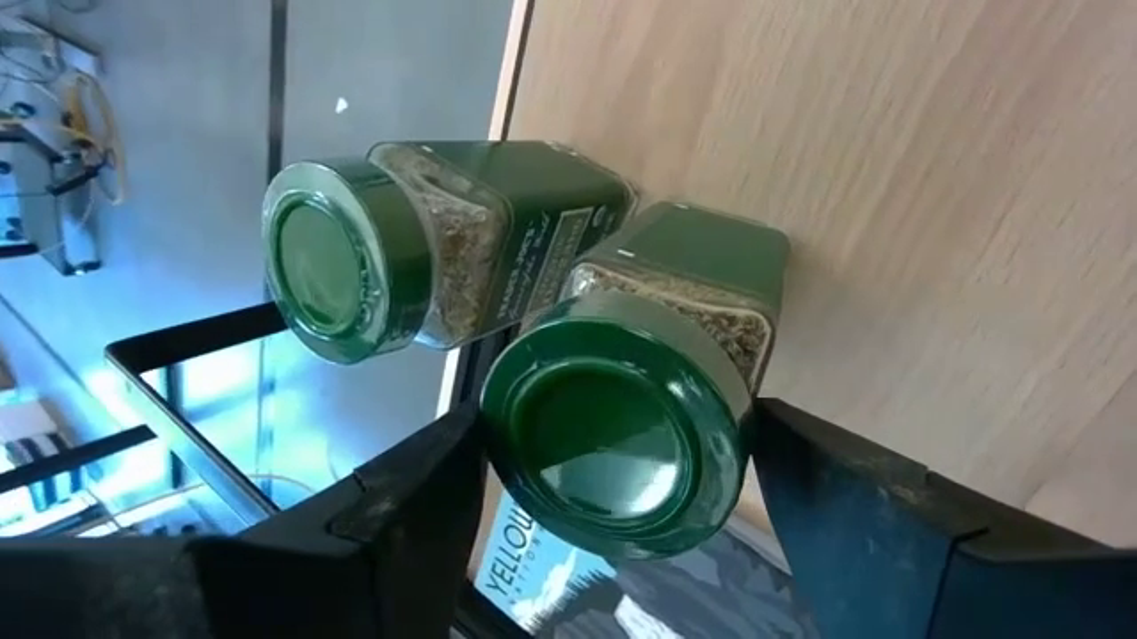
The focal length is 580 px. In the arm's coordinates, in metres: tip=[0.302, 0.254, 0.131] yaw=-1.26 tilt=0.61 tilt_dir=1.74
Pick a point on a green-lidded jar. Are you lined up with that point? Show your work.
Green-lidded jar: pixel (633, 407)
Going straight down, the gripper lands at: (626, 424)
Gap right in the image ≈ 0.010 m
Gap up in the image ≈ 0.011 m
Image right, in the arm's axes = (cos(yaw), sin(yaw)) = (cos(-1.26), sin(-1.26)) = (0.306, -0.952)
Image up, in the arm's axes = (-sin(yaw), cos(yaw)) = (0.952, 0.306)
Move = gap right × image right + gap up × image up = 0.010 × (0.306, -0.952) + 0.011 × (0.952, 0.306) = (0.014, -0.006) m
Goal = tip + move = (0.302, 0.254) + (0.014, -0.006) = (0.316, 0.248) m
Length of the move = √(0.014² + (-0.006)²) = 0.015 m
Lined up (within 0.02 m)? 0.015 < 0.02, so yes
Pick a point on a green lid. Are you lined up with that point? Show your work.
Green lid: pixel (612, 435)
Going straight down, the gripper lands at: (626, 424)
Gap right in the image ≈ 0.006 m, after correcting for the viewing angle (in raw pixels, the point is left of the landing spot)
Gap up in the image ≈ 0.006 m
Image right, in the arm's axes = (cos(yaw), sin(yaw)) = (cos(-1.26), sin(-1.26)) = (0.306, -0.952)
Image up, in the arm's axes = (-sin(yaw), cos(yaw)) = (0.952, 0.306)
Move = gap right × image right + gap up × image up = 0.006 × (0.306, -0.952) + 0.006 × (0.952, 0.306) = (0.008, -0.004) m
Goal = tip + move = (0.302, 0.254) + (0.008, -0.004) = (0.310, 0.250) m
Length of the move = √(0.008² + (-0.004)²) = 0.009 m
Lined up (within 0.02 m)? 0.009 < 0.02, so yes
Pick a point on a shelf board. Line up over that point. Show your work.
Shelf board: pixel (889, 212)
Going straight down, the gripper lands at: (626, 424)
Gap right in the image ≈ 0.029 m
Gap up in the image ≈ 0.036 m
Image right, in the arm's axes = (cos(yaw), sin(yaw)) = (cos(-1.26), sin(-1.26)) = (0.306, -0.952)
Image up, in the arm's axes = (-sin(yaw), cos(yaw)) = (0.952, 0.306)
Move = gap right × image right + gap up × image up = 0.029 × (0.306, -0.952) + 0.036 × (0.952, 0.306) = (0.043, -0.017) m
Goal = tip + move = (0.302, 0.254) + (0.043, -0.017) = (0.345, 0.237) m
Length of the move = √(0.043² + (-0.017)²) = 0.046 m
Lined up before the move (within 0.02 m)? 0.046 ≥ 0.02, so no
